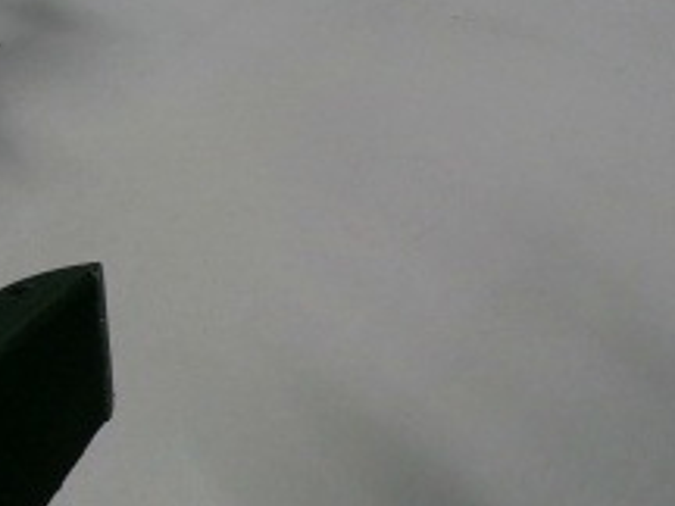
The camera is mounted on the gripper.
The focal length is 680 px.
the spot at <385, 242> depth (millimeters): 221
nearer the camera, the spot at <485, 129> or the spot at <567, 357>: spot at <567, 357>
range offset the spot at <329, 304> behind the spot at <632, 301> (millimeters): 30
